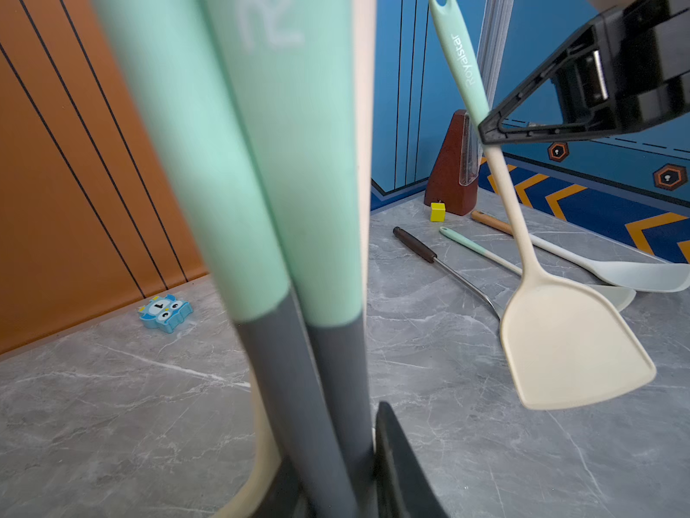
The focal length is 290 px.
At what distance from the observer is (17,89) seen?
1.143ft

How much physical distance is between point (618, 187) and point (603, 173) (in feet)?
0.13

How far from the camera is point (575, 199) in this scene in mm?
663

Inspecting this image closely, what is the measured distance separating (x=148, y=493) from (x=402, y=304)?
36.4 cm

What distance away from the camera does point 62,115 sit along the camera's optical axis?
1.239 feet

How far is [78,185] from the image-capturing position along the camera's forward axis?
1.373 feet

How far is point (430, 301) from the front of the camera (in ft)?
1.53

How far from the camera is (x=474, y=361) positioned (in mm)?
378

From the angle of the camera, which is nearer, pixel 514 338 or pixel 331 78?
pixel 331 78

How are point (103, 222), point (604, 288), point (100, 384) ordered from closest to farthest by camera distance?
point (100, 384), point (604, 288), point (103, 222)

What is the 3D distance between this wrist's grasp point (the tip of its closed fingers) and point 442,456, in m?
0.27

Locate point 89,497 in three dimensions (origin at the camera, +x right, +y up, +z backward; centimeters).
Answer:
(-25.2, -21.9, -29.3)

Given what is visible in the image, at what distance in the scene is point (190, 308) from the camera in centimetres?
47.7

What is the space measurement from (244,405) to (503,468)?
28.7 cm

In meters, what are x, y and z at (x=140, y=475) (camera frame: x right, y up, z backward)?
(-0.209, -0.208, -0.304)

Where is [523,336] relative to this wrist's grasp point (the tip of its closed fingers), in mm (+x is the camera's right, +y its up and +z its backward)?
(144, -11, -139)

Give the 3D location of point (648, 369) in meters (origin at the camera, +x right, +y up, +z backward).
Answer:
(0.215, -0.073, -0.201)

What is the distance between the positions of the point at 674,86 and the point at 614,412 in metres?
0.32

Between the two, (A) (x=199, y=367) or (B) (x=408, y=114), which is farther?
(B) (x=408, y=114)

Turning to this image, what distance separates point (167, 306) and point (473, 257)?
536 mm

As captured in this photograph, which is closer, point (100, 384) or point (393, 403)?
point (393, 403)

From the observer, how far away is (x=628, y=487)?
268 millimetres

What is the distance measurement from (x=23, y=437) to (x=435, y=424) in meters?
0.47

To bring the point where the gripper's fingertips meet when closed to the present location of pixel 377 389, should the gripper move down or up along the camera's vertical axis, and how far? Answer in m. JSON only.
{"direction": "down", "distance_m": 0.101}

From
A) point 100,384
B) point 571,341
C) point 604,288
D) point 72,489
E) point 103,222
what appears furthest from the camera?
point 103,222

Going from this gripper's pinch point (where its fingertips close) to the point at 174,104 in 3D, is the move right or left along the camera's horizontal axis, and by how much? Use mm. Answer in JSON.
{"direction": "left", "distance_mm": 21}

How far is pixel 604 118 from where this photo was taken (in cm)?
17.8
